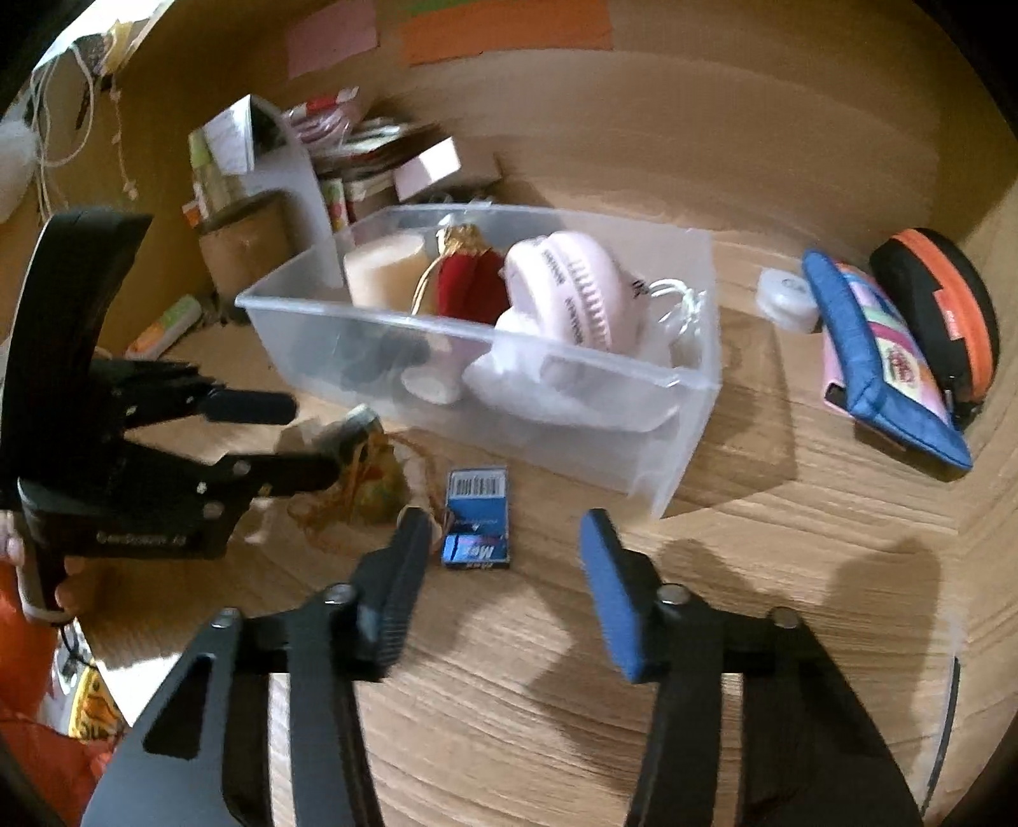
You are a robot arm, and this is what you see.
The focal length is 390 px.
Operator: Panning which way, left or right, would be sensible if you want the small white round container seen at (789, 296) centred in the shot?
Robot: Right
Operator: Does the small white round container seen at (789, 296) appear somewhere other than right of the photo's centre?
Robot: No
